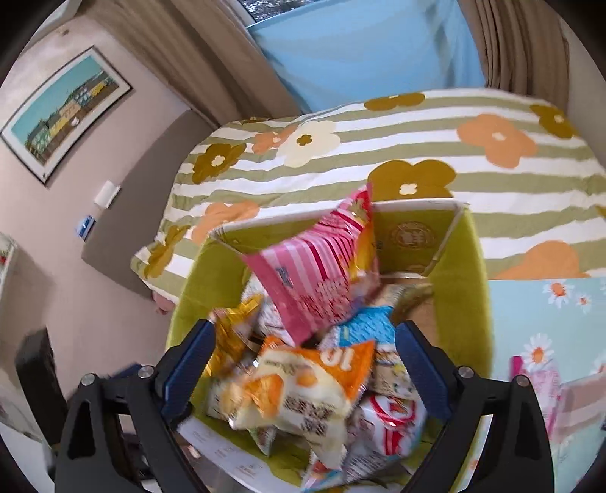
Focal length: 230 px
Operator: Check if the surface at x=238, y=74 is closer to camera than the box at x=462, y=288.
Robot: no
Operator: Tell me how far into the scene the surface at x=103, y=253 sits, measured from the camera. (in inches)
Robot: ~29.5 inches
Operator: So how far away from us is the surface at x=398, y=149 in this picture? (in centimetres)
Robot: ~61.5 centimetres
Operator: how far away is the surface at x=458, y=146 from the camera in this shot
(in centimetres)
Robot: ~51.3 centimetres
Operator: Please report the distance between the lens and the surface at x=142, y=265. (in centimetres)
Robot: ~82.9 centimetres
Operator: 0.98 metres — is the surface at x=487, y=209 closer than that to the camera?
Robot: yes
